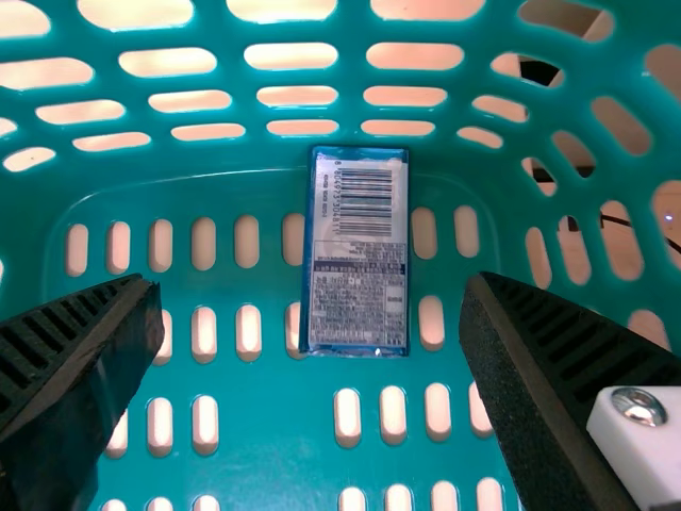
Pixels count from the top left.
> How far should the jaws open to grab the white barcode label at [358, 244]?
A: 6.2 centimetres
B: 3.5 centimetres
B: 3.5 centimetres
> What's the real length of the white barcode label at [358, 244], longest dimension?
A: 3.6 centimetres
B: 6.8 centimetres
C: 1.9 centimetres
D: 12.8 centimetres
B: 6.8 centimetres
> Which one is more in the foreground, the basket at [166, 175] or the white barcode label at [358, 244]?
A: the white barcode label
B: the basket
A: the white barcode label
